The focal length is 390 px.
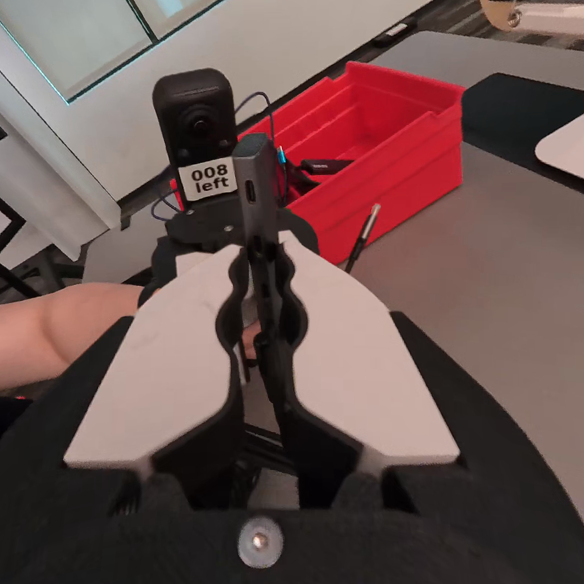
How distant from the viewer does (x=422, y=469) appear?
0.066 metres

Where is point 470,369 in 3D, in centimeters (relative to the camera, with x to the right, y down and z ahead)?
(12.6, 5.5, 29.3)

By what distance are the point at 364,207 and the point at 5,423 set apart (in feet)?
2.136

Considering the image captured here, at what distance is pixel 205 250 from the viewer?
0.748 ft

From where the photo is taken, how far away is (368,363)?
0.084 m

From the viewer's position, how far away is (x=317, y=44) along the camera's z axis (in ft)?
8.766

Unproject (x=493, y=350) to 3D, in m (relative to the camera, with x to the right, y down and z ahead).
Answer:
(0.143, 0.041, 0.295)

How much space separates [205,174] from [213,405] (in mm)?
204

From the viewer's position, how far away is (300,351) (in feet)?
0.282

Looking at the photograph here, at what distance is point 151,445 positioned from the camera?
66mm

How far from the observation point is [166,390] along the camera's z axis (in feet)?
0.248

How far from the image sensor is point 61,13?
85.33 inches

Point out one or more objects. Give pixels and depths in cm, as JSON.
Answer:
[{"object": "loose plug", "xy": [365, 228], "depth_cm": 36.0}, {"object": "red bin", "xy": [370, 158], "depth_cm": 33.8}]

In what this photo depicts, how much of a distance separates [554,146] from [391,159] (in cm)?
17.2
